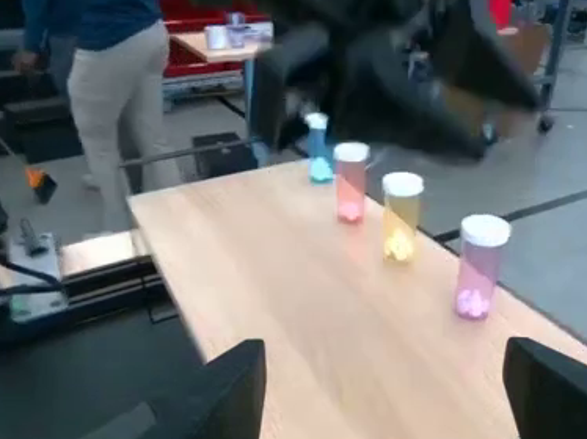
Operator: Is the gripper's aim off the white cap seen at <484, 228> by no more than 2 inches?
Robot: No.
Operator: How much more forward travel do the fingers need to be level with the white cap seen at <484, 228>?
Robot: 7.3 inches.
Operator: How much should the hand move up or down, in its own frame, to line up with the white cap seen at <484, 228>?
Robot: 0.9 inches down.
